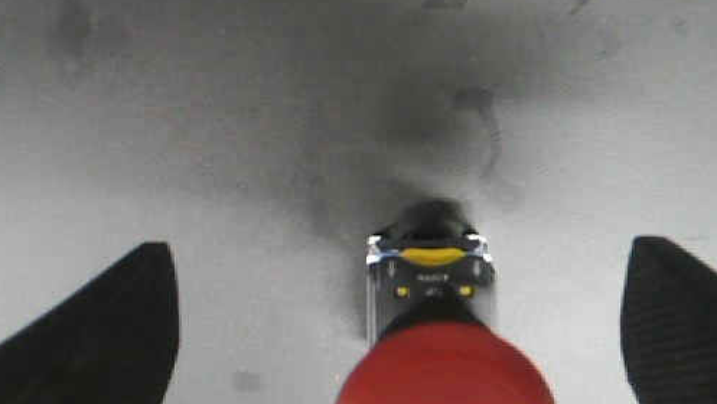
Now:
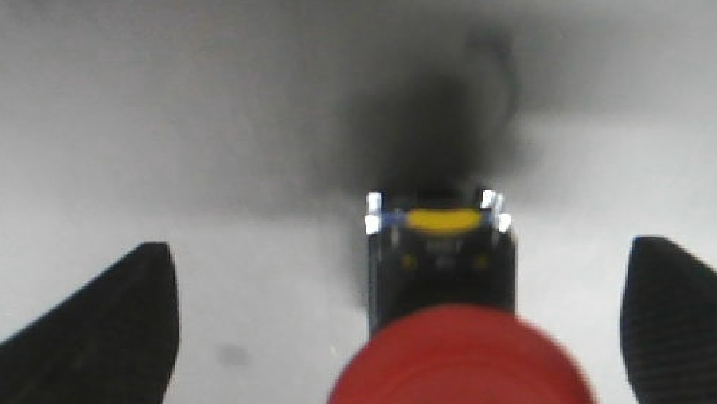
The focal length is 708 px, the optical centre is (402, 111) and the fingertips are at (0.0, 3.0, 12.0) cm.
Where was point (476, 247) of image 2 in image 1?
[461, 277]
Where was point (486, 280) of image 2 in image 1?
[471, 309]
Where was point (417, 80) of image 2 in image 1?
[411, 133]
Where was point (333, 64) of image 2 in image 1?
[338, 120]
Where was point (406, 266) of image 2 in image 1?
[400, 296]
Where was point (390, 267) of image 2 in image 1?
[386, 296]
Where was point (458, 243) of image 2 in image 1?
[445, 273]
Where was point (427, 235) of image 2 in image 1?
[419, 267]
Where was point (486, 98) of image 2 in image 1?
[472, 149]
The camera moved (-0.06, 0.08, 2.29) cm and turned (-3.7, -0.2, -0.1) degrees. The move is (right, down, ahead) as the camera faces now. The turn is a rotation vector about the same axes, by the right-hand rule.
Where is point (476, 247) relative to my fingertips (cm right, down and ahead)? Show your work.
Same point in image 1: (461, 277)
Lens distortion: small
Corrected for the turn = (461, 277) rotated by (3.7, 0.2, 0.1) degrees = (462, 230)
Disparity in y = 230 - 247 = -17 px
Pixels from centre = 230 - 111 = 119 px
Depth = (focal length * move down - pixels from centre * move ahead) / disparity = (708 * 0.08 - 119 * 2.29) / (-17) = (56.64 - 272.51) / (-17) = -215.87 / (-17) = 12.7 cm
Right of the camera = (x - centre x) * depth / focal length = (476 - 402) * 12.7 / 708 = 1.3 cm
Down from the camera = (y - centre y) * depth / focal length = (247 - 111) * 12.7 / 708 = 2.4 cm
Offset = (right, down, depth) - fingertips = (1.3, 2.4, 12.7) - (0.0, 3.0, 12.0) = (1.3, -0.6, 0.7) cm
Would the fingertips close on that exact spot? maybe
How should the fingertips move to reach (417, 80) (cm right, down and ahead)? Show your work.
Same point in image 1: (411, 133)
Lens distortion: small
Corrected for the turn = (411, 133) rotated by (3.7, 0.2, 0.1) degrees = (413, 87)
Disparity in y = 87 - 80 = 7 px, too small to triangulate
Depth by eye ~ 16.1 cm
Right of the camera = (x - centre x) * depth / focal length = (417 - 402) * 16.1 / 708 = 0.3 cm
Down from the camera = (y - centre y) * depth / focal length = (80 - 111) * 16.1 / 708 = -0.7 cm
Offset = (right, down, depth) - fingertips = (0.3, -0.7, 16.1) - (0.0, 3.0, 12.0) = (0.3, -3.7, 4.1) cm
Would the fingertips close on that exact spot? no
